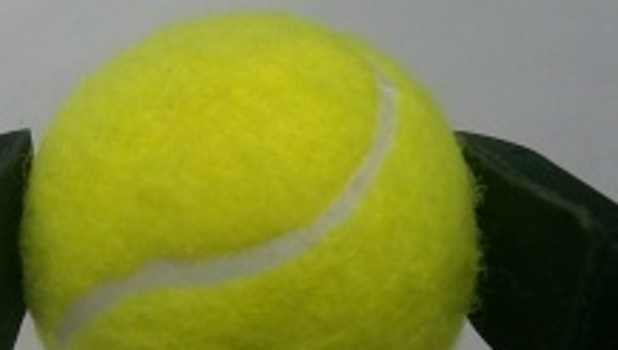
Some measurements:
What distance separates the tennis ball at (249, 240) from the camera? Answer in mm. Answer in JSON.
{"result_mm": 76}
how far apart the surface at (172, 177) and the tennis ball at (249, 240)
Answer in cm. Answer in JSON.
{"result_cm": 1.3}
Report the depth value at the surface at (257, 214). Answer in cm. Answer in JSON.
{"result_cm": 7.7}
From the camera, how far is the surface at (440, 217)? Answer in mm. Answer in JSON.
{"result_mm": 88}
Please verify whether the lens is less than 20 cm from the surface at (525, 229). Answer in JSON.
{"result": true}
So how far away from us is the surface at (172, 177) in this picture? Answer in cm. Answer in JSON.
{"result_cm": 7.8}
